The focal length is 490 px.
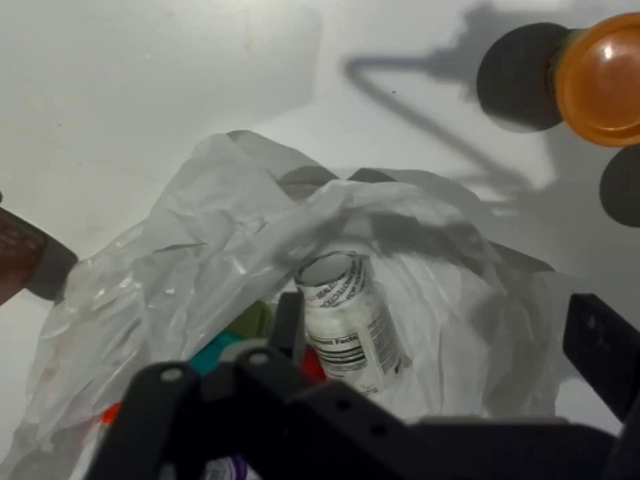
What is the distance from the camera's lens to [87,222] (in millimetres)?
308

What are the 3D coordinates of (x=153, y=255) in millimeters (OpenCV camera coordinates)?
(-82, 7, 245)

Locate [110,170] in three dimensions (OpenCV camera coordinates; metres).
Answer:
(-0.121, -0.040, 0.291)

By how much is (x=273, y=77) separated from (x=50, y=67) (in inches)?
4.75

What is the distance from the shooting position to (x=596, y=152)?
0.825 feet

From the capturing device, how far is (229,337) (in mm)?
270

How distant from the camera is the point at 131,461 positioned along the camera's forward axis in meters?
0.085

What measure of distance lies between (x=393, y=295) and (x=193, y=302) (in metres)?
0.117

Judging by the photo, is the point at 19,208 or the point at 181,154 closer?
the point at 181,154

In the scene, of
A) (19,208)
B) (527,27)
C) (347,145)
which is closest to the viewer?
(527,27)

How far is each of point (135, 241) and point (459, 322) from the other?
0.632 ft

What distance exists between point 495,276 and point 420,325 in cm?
8.0

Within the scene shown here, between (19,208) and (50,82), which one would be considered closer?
(50,82)

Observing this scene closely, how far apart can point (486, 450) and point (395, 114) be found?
0.657ft

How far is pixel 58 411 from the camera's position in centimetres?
24.8

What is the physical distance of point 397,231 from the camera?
266 mm

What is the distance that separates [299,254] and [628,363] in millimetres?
167

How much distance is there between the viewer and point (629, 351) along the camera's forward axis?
121 mm

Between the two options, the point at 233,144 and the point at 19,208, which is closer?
the point at 233,144

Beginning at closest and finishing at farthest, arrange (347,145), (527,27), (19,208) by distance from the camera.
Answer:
(527,27) < (347,145) < (19,208)

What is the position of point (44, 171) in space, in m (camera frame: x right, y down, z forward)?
(-0.161, -0.040, 0.296)

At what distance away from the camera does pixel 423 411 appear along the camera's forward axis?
32.9 centimetres

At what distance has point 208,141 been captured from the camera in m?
0.256
